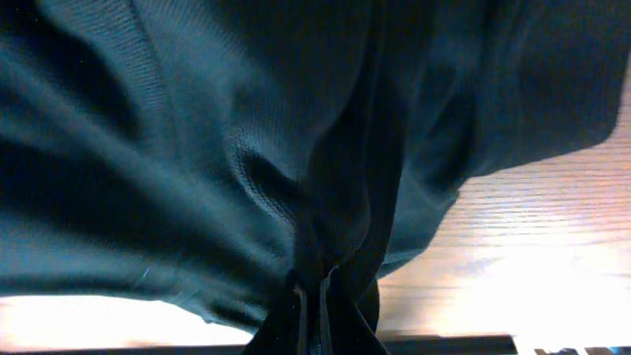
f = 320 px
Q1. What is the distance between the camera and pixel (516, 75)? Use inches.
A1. It's about 4.5 inches away.

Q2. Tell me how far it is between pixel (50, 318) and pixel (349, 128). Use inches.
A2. Close to 13.2 inches.

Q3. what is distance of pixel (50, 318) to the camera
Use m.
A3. The camera is 0.290 metres from pixel (50, 318).

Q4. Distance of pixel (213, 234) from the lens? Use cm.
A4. About 19.4 centimetres from the camera.

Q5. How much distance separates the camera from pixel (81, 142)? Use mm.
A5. Approximately 142 millimetres.

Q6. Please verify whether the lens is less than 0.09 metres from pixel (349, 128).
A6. no

